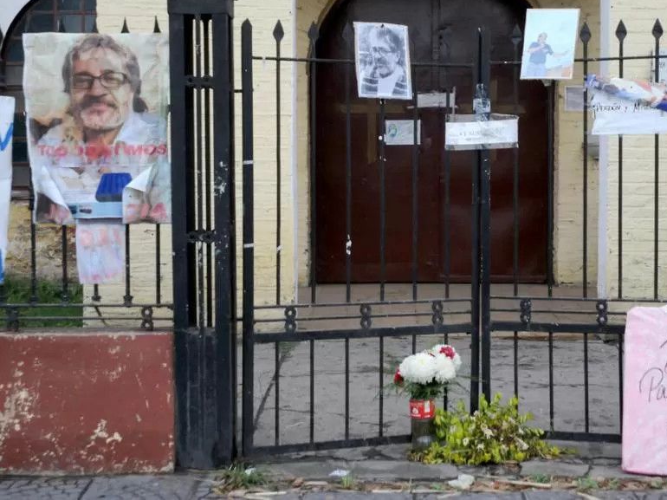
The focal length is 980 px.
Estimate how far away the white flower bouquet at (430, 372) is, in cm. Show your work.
Endpoints: (395, 371), (458, 371)
Physical size ≈ 32.8 cm
Size in pixels = 458 - 395 = 63 px
Distance from the camera = focal length × physical size / size in pixels = 980 × 32.8 / 63 = 510.2 cm
